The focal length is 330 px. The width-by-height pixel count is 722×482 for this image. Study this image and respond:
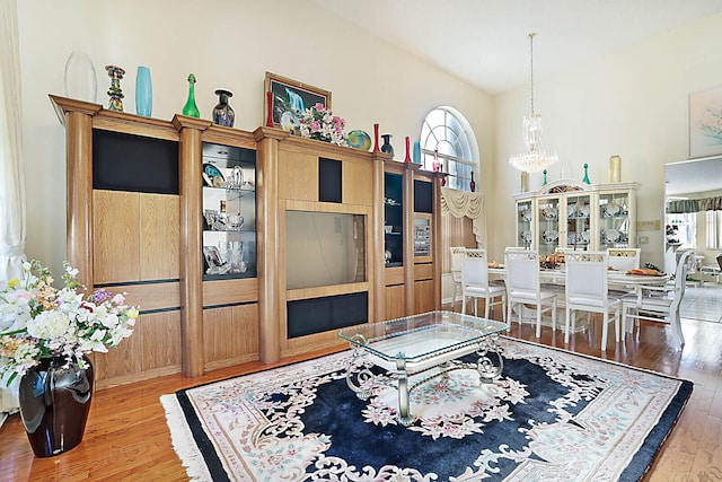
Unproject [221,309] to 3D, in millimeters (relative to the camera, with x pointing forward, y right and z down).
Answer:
(2846, -1191, 588)

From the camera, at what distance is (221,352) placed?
112 inches

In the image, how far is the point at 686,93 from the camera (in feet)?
15.2

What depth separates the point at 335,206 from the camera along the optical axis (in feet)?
11.4

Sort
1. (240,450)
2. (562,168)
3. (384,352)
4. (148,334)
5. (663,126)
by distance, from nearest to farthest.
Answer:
(240,450) < (384,352) < (148,334) < (663,126) < (562,168)

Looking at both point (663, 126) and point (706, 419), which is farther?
point (663, 126)

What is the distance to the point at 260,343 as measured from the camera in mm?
3037

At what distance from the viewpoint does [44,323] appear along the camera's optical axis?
1.56m

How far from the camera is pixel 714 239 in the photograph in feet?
14.1

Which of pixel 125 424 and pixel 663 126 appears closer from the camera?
pixel 125 424

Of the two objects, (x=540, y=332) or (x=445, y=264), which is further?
(x=445, y=264)

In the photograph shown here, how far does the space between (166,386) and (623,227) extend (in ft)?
20.0

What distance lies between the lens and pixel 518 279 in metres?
3.94

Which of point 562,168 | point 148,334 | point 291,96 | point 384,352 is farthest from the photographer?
point 562,168

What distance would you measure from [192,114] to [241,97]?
0.88m

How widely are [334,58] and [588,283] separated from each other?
3.95 metres

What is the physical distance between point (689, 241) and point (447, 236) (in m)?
3.21

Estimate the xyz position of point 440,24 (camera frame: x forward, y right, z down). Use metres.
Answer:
(4.40, 1.05, -2.86)

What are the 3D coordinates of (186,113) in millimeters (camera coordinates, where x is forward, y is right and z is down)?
(2754, -1442, -1055)

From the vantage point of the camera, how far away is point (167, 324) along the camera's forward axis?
106 inches

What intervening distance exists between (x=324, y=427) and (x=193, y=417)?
2.73ft

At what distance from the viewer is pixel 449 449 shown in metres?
1.70

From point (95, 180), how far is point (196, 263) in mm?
911
